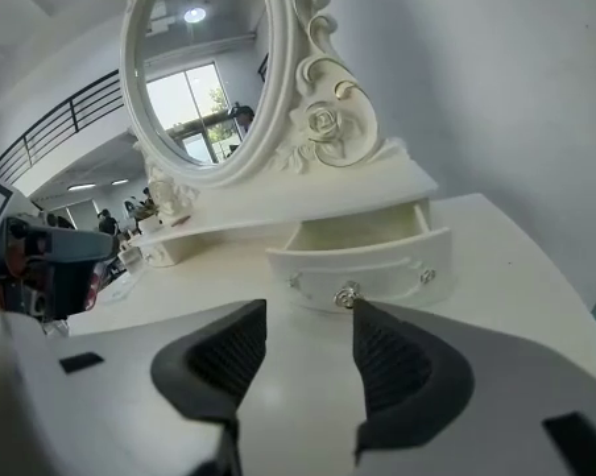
| camera-to-point (317, 388) distance | 14.2 centimeters |
| camera-to-point (348, 280) distance | 16.9 centimeters |
| camera-to-point (338, 116) distance | 25.8 centimeters |
| camera-to-point (396, 321) distance | 6.9 centimeters |
